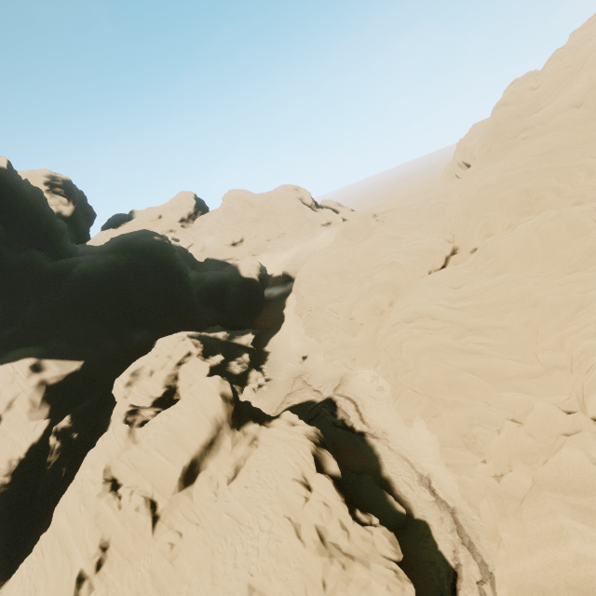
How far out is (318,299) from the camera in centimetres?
4772

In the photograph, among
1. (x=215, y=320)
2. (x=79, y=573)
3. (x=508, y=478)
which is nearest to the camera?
(x=508, y=478)

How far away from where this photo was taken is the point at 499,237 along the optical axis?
23922 millimetres

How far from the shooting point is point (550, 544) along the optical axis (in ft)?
16.7

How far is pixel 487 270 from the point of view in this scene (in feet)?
80.5

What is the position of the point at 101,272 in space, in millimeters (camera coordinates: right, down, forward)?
(-33605, -4369, 50844)

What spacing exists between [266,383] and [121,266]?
3393 cm

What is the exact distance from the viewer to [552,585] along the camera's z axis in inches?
199

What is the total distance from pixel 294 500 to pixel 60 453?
3150 cm

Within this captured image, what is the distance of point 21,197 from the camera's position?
49.0m

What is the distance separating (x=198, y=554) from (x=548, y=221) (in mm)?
30927

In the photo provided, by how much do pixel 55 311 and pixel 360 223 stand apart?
159 ft

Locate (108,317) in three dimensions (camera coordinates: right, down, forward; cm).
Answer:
(-3144, 317, 4944)

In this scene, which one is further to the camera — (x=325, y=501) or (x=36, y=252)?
(x=36, y=252)

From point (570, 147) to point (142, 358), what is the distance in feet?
170

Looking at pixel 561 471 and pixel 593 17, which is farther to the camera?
pixel 593 17

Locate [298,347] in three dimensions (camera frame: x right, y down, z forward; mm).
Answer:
(78, 8385, 50156)

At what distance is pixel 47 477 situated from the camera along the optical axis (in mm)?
33594

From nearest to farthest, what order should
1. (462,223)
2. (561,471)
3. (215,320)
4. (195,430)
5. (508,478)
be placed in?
(561,471)
(508,478)
(195,430)
(462,223)
(215,320)

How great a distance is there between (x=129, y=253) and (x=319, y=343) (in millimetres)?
38974

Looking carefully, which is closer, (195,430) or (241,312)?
(195,430)

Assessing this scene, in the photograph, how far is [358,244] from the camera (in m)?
45.1

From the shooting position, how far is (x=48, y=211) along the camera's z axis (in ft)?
177
